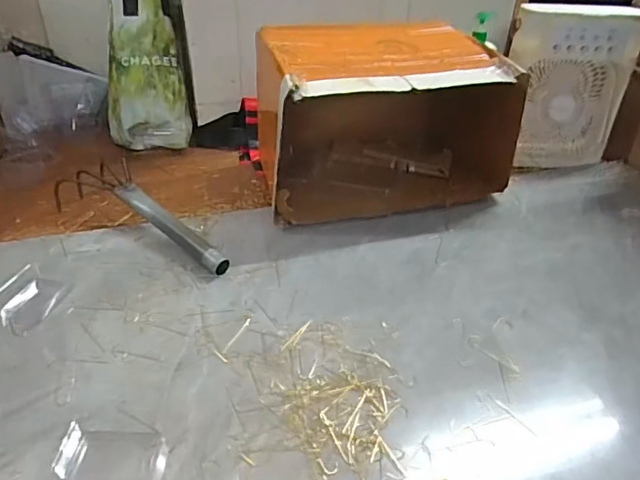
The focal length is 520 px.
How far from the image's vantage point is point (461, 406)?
0.49 meters

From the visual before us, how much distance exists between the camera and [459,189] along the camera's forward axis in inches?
30.98

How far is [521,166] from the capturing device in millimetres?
929

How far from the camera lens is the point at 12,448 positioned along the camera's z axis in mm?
441

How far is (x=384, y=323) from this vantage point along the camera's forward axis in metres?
0.57

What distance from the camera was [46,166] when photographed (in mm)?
858

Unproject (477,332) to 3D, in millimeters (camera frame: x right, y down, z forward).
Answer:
(174, 102, 571)

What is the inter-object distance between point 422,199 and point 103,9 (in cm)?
67.4

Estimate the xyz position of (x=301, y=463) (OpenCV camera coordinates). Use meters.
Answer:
(-0.016, 0.188, 0.433)

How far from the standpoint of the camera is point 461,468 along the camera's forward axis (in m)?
0.43

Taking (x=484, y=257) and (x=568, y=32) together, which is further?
(x=568, y=32)

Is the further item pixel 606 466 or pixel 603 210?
pixel 603 210

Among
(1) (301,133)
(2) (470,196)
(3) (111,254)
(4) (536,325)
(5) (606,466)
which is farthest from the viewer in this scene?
(1) (301,133)

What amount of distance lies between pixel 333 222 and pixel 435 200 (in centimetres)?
16.4

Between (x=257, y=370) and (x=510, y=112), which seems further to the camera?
(x=510, y=112)

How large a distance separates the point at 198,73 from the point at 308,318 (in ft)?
1.85

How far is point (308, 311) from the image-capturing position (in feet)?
1.93

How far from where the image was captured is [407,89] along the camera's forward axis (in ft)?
2.14

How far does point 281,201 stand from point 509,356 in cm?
37.7

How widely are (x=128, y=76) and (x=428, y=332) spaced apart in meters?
0.65

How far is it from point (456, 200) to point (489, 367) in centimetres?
30.9

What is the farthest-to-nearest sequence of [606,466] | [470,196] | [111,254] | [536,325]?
[470,196], [111,254], [536,325], [606,466]

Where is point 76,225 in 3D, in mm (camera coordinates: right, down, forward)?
(-351, -21, 744)
